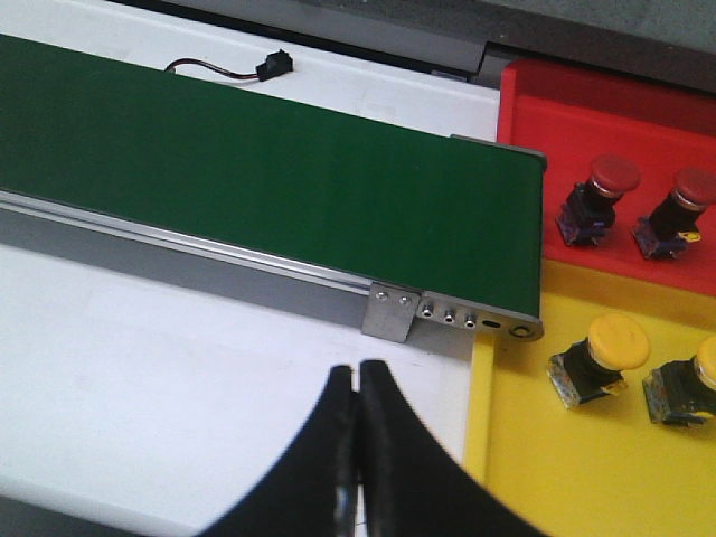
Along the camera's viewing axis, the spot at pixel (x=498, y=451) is 36.5 centimeters out.
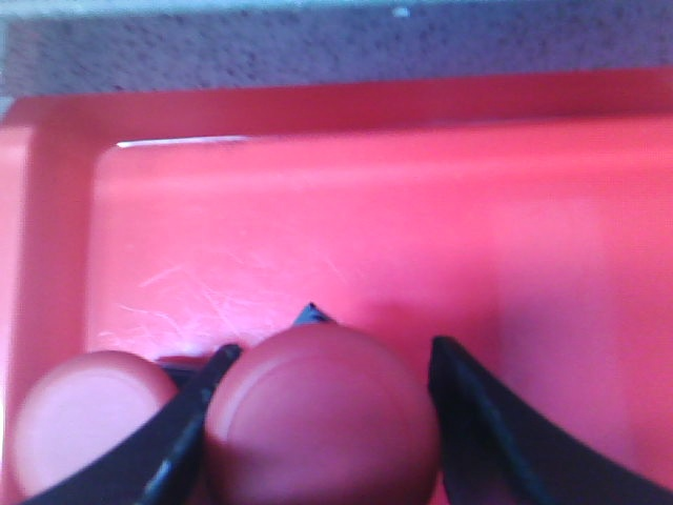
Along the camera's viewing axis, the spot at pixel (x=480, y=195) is 21.4 centimeters out.
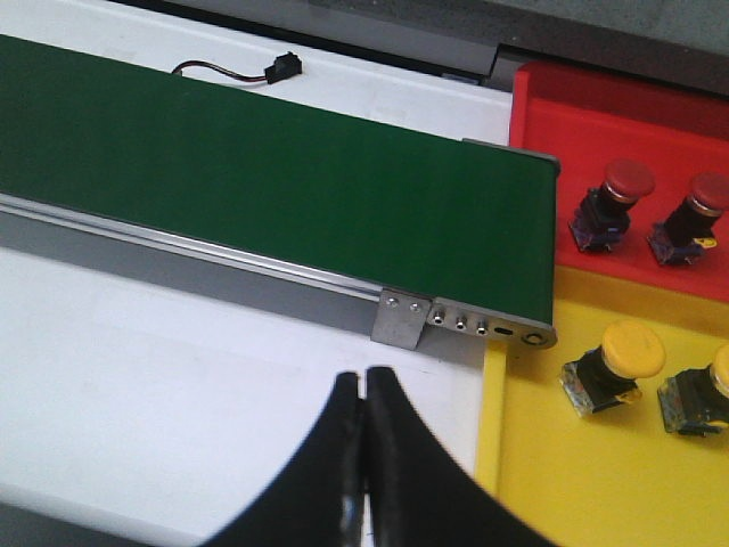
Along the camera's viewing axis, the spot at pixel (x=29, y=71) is 43.6 centimeters out.
